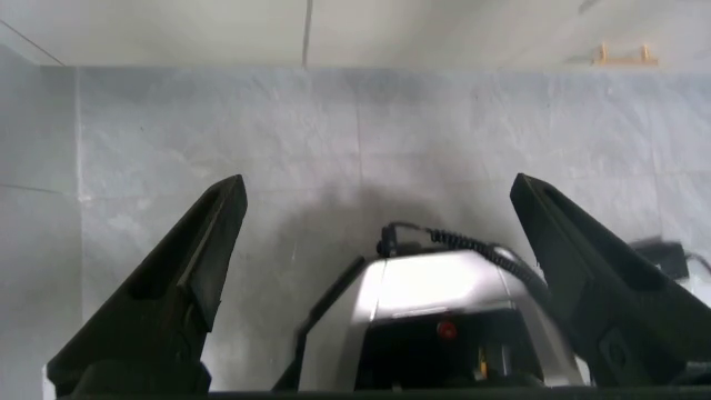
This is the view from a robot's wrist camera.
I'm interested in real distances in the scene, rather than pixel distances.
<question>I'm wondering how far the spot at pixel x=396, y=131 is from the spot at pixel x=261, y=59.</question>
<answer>0.329 m</answer>
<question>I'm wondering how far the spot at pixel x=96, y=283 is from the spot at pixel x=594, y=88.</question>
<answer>1.231 m</answer>
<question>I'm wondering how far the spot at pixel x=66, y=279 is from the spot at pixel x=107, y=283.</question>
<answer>0.067 m</answer>
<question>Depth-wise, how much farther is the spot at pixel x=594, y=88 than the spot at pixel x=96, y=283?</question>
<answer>0.217 m</answer>
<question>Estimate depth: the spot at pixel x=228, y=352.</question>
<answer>0.741 m</answer>
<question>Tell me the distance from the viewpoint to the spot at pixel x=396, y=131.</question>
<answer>0.813 m</answer>
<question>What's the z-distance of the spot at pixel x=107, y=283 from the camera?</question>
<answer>0.705 m</answer>
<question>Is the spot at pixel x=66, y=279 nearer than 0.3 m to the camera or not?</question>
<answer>no</answer>
